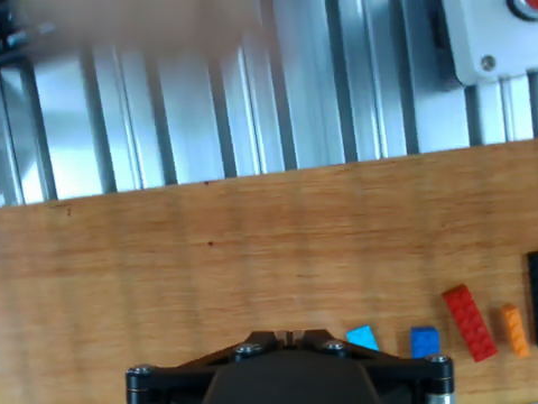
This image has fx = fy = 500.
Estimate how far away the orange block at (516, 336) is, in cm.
31.5
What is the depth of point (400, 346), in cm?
34.2
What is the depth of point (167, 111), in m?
0.332
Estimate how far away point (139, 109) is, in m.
0.333
